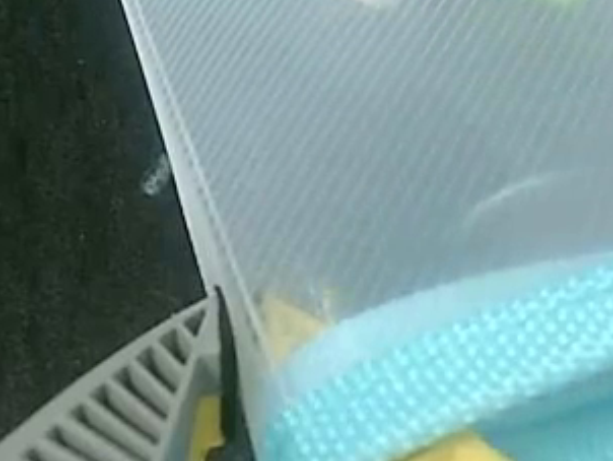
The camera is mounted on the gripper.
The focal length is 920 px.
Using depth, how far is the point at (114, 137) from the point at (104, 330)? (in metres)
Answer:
0.053 meters
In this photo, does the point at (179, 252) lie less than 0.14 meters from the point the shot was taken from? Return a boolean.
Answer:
false
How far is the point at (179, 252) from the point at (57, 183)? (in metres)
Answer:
0.038 meters
